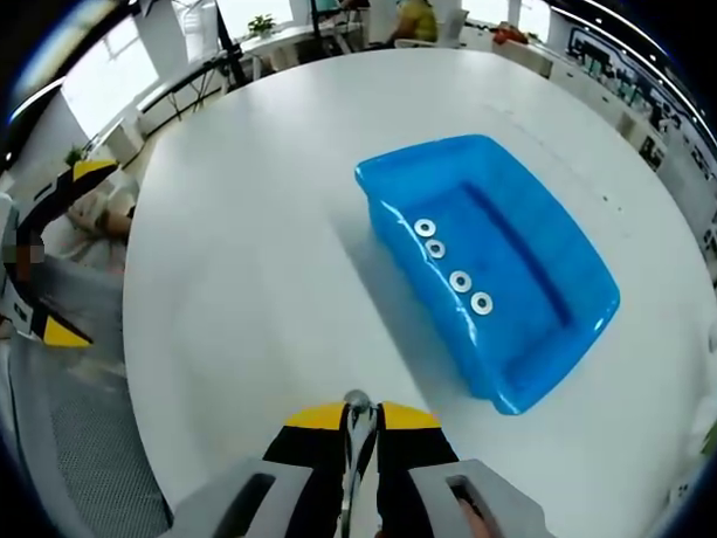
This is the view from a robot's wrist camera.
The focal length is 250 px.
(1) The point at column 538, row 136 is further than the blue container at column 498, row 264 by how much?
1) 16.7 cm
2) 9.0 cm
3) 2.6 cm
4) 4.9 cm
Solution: 2
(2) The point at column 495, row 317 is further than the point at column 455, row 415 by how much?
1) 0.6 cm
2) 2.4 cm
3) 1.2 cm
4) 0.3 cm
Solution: 2
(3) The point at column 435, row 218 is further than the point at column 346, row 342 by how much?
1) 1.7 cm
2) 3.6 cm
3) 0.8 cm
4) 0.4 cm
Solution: 2
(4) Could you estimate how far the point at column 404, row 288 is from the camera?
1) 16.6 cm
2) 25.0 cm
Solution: 1
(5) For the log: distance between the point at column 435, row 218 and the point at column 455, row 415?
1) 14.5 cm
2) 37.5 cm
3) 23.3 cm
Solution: 1
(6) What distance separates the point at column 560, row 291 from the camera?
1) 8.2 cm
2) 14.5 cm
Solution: 2
